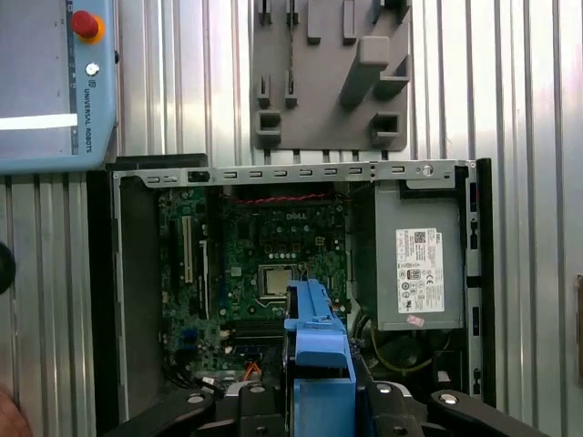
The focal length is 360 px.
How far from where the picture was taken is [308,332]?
0.447ft

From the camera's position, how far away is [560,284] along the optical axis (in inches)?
19.11

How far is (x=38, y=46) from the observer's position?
1.485 feet

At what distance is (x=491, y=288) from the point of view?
12.47 inches

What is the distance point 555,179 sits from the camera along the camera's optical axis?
48.5cm

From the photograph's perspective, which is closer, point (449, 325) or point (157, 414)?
point (157, 414)

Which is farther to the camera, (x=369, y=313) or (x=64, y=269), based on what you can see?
(x=64, y=269)

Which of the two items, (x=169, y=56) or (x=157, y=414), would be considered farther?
(x=169, y=56)

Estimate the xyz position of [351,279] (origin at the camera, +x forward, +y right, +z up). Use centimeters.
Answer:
(48.1, 8.1, -7.5)

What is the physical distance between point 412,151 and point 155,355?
0.418 m

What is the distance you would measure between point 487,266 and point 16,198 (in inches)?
22.94

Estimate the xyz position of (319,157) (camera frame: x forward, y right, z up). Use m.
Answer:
(0.484, 0.039, 0.089)

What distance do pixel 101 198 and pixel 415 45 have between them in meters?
0.437

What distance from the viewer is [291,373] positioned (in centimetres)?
13.2

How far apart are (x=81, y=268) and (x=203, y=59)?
330 mm

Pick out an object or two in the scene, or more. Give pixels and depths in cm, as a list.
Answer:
- control pendant (56,82): 45.1 cm
- motherboard (263,263): 47.2 cm

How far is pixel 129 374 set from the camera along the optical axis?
0.335 meters

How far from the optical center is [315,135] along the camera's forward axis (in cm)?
48.1
